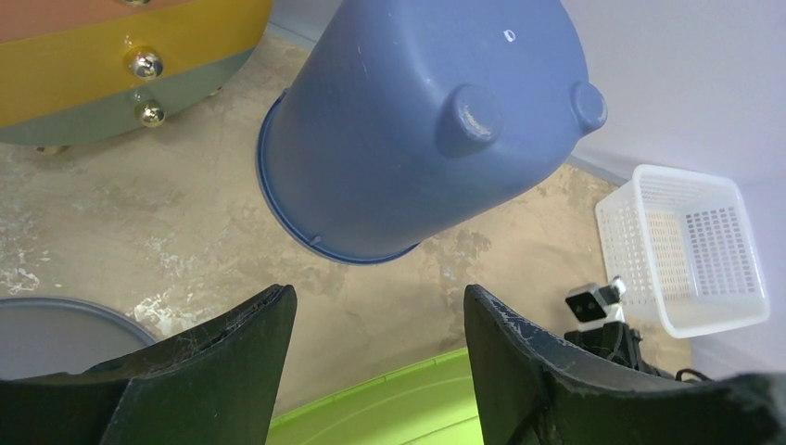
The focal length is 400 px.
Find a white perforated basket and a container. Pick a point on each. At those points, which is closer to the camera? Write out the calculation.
White perforated basket: pixel (678, 243), depth ≈ 81.3 cm
Container: pixel (437, 108), depth ≈ 23.0 cm
Comparison: 23.0 < 81.3
Closer: container
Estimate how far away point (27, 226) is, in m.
0.336
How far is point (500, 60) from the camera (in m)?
0.256
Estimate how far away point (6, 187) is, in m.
0.335
